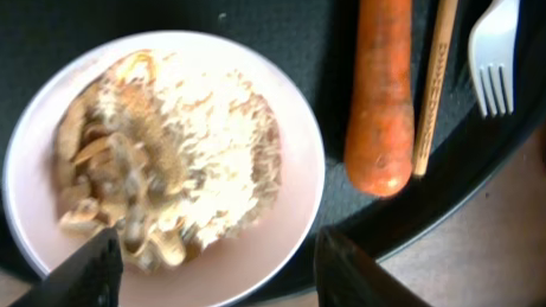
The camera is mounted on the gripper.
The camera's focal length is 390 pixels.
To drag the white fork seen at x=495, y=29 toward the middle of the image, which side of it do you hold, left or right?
left
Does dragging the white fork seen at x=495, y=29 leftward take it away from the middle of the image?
no
